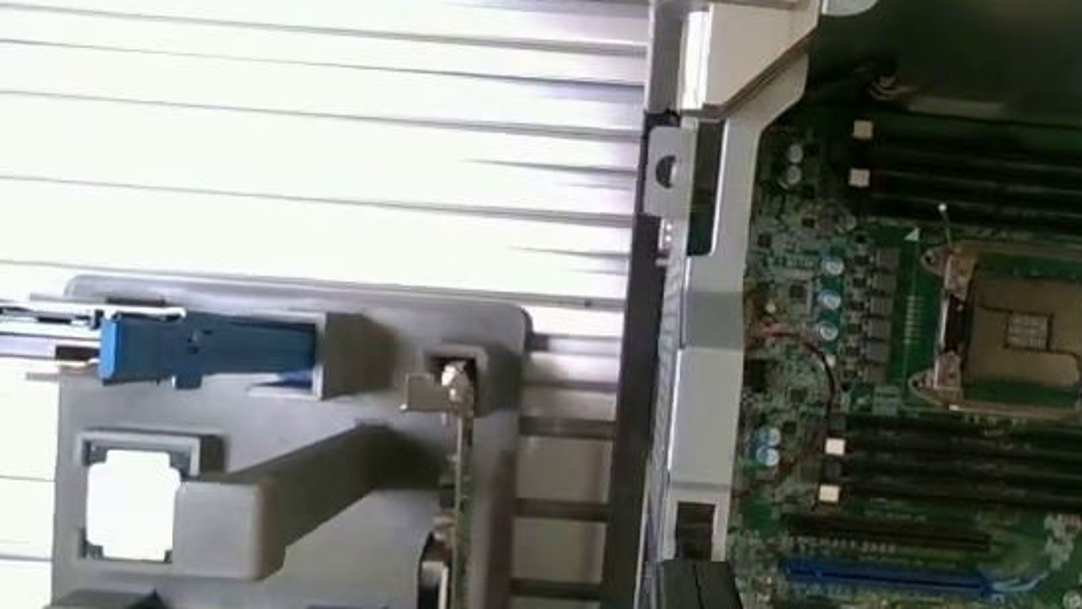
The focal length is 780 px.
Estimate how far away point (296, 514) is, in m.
0.25
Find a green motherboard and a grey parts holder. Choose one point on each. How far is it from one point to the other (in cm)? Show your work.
Green motherboard: at (999, 453), depth ≈ 35.4 cm
Grey parts holder: at (286, 594), depth ≈ 36.2 cm
Offset across the image ≈ 33.6 cm
Depth offset = 36.2 - 35.4 = 0.8 cm
Distance = sqrt(offset across the image^2 + depth offset^2) = sqrt(33.6^2 + 0.8^2) = 33.6 cm
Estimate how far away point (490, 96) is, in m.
0.36
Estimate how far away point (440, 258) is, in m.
0.36
